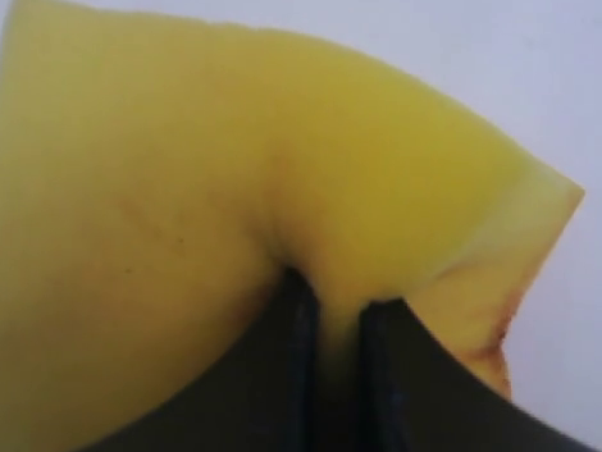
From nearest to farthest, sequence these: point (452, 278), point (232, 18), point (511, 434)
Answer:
point (511, 434) → point (452, 278) → point (232, 18)

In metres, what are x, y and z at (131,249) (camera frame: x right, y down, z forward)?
(-0.037, 0.005, 0.141)

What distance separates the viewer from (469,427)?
0.067 m

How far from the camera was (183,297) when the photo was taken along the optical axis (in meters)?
0.137

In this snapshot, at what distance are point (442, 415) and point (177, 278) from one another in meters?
0.080

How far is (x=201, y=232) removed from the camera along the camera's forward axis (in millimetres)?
137

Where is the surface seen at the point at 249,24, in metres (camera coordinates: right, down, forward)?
(-0.015, -0.059, 0.181)

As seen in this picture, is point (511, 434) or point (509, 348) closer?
point (511, 434)

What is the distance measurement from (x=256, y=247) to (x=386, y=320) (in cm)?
4.5

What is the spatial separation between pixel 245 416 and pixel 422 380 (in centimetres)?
2.3

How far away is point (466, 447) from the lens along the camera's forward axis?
0.062 meters

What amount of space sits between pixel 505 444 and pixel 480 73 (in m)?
0.117

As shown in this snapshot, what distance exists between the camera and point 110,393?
0.141m

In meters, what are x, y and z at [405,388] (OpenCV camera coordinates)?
(0.012, 0.019, 0.077)

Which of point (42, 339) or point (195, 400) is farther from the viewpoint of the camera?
point (42, 339)

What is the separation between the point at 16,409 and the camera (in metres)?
0.147

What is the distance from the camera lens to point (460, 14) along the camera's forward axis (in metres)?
0.162

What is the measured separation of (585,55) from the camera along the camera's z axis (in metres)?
0.150

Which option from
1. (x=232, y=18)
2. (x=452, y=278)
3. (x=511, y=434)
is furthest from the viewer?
(x=232, y=18)

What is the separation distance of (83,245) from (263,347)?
0.234ft

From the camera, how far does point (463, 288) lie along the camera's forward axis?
0.448 feet

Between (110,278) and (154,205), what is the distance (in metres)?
0.018

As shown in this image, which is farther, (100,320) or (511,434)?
(100,320)
